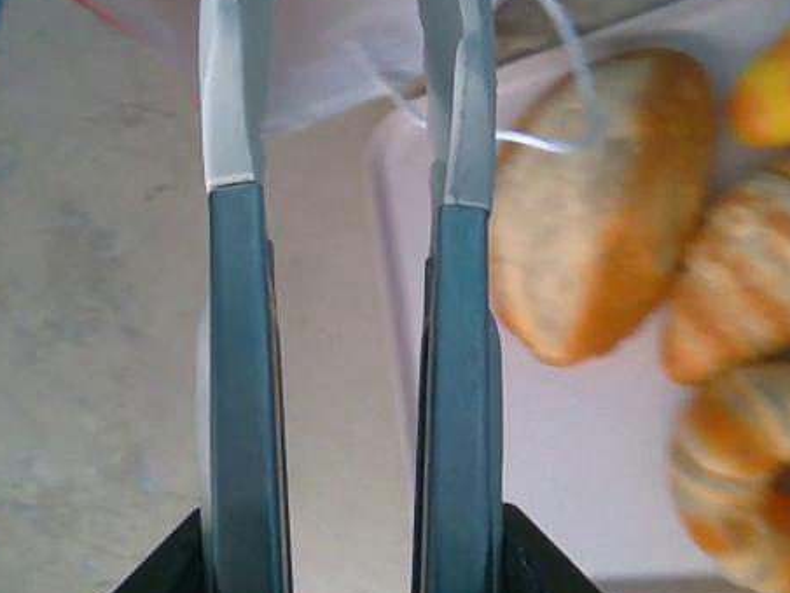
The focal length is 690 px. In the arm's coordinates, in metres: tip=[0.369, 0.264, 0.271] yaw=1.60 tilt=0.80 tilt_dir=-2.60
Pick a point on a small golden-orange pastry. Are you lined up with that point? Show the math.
Small golden-orange pastry: pixel (785, 448)
Where the gripper would land if it went straight down: (355, 539)
Offset right in the picture ≈ 0.068 m
Offset up in the picture ≈ 0.009 m
Picture right, in the arm's axes = (cos(yaw), sin(yaw)) = (cos(1.60), sin(1.60)) = (-0.029, 1.000)
Picture up, in the arm's axes = (-sin(yaw), cos(yaw)) = (-1.000, -0.029)
Move = offset right × picture right + offset up × picture up = 0.068 × (-0.029, 1.000) + 0.009 × (-1.000, -0.029) = (-0.011, 0.068) m
Goal = tip + move = (0.369, 0.264) + (-0.011, 0.068) = (0.358, 0.332) m
Distance to move = √((-0.011)² + 0.068²) = 0.069 m
Lined up (within 0.02 m)? 0.069 ≥ 0.02, so no
